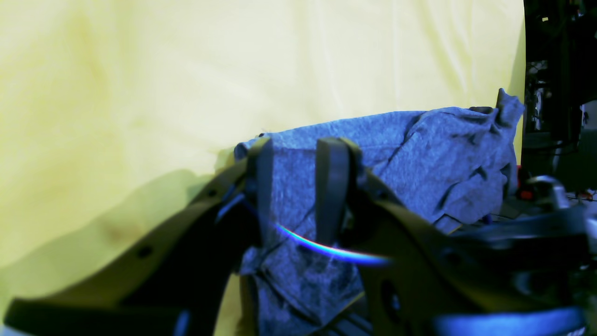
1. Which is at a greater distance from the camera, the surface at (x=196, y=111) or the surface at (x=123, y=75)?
surface at (x=196, y=111)
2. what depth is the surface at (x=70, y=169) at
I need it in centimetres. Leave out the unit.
12.6
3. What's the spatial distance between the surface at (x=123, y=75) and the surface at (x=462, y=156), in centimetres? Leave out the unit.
46.2
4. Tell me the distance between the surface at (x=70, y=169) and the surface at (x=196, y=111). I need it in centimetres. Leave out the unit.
7.0
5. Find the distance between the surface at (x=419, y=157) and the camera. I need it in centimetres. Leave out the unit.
33.2
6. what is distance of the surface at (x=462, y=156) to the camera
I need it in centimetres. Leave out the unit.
42.0
